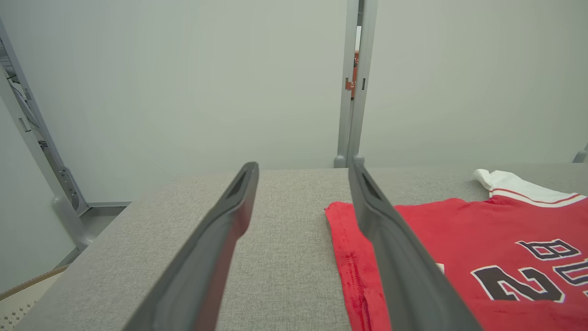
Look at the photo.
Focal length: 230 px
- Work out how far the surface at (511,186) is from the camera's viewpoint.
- About 0.376 meters
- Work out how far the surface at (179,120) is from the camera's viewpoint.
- About 0.716 meters
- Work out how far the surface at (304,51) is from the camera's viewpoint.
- About 0.645 meters
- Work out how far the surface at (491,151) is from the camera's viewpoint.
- About 0.810 meters
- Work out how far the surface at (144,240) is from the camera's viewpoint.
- About 0.293 meters
